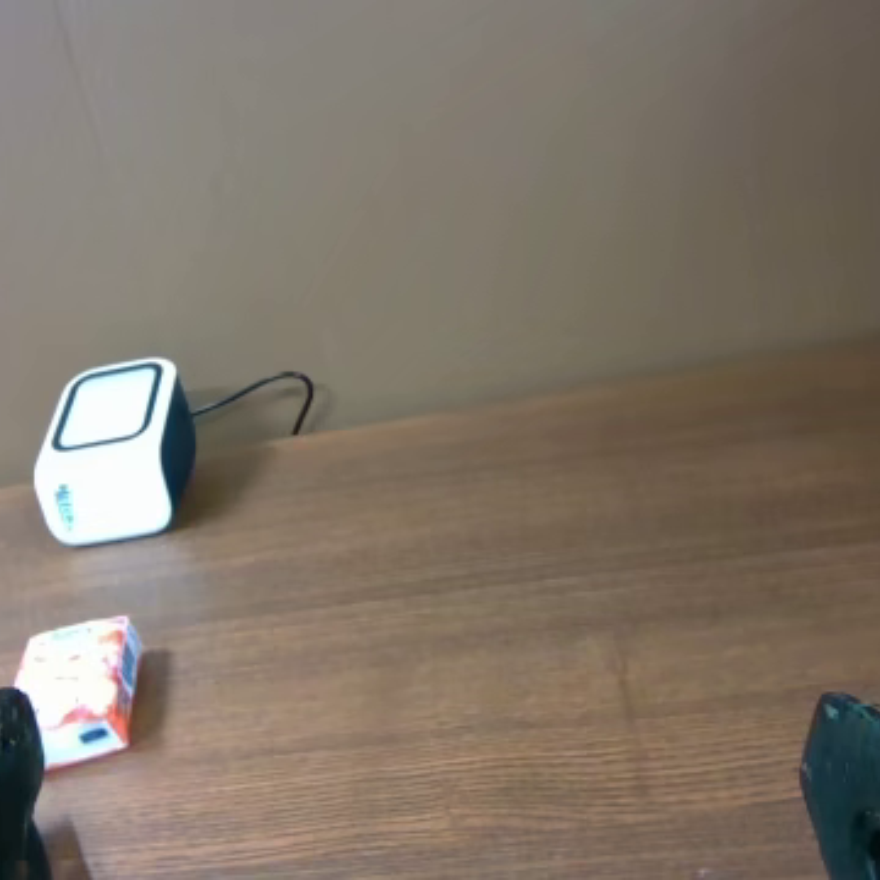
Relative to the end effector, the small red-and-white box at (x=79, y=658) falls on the left.
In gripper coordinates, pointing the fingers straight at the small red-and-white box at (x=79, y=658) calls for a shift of 0.167 meters left and 0.183 meters down.
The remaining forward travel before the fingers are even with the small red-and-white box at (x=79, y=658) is 0.228 meters.
